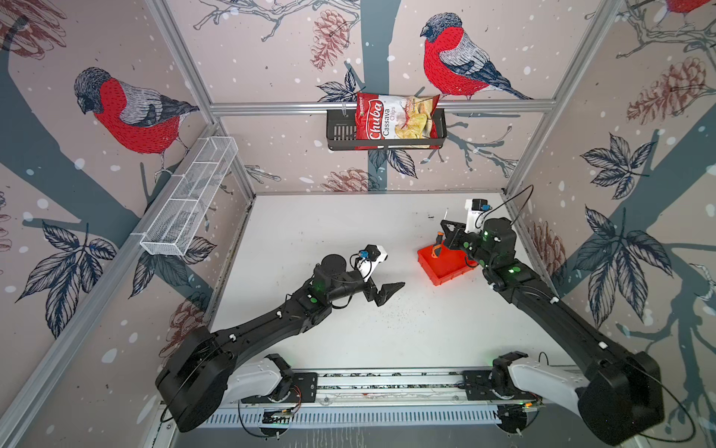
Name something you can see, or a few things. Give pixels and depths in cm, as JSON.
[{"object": "red cassava chips bag", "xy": [393, 120], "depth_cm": 89.0}]
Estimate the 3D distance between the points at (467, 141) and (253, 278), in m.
0.972
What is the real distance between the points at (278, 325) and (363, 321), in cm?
40.5
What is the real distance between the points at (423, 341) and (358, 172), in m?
0.718
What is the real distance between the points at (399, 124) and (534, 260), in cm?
73.3
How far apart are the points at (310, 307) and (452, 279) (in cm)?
55.8
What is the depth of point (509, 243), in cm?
58.6
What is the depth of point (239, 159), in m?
1.126
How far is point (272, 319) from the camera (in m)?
0.524
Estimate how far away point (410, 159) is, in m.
1.163
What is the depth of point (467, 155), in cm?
114.4
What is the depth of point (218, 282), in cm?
101.4
